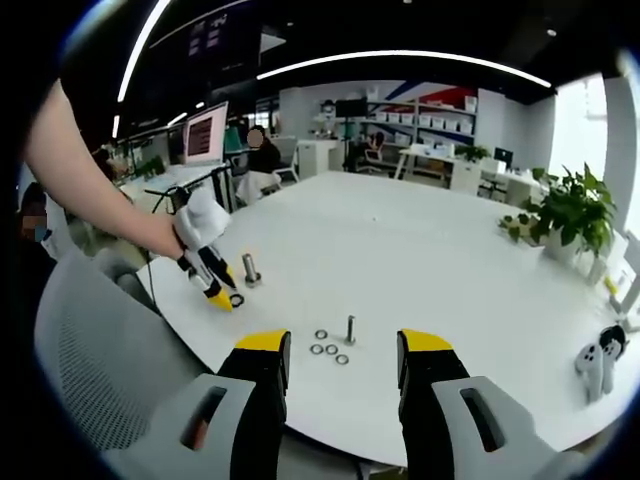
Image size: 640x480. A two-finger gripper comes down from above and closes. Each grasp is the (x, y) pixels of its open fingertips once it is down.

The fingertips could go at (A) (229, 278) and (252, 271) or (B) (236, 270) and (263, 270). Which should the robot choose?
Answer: B

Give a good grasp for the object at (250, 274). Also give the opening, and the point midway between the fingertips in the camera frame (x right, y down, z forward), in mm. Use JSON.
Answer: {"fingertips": [[238, 272], [261, 266]], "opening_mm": 48, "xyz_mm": [-164, 59, 384]}

